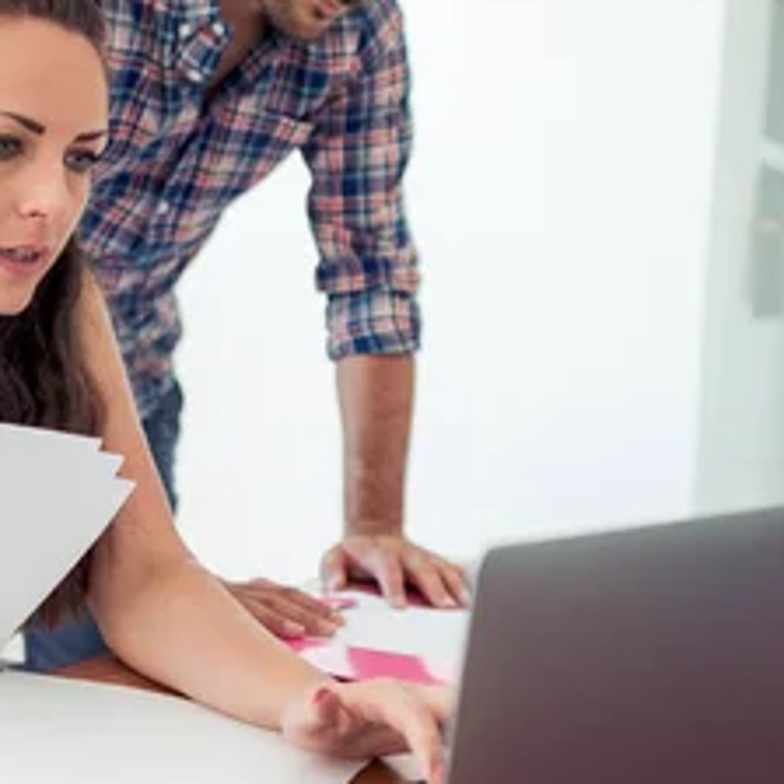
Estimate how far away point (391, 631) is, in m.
1.310
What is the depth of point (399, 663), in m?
1.183
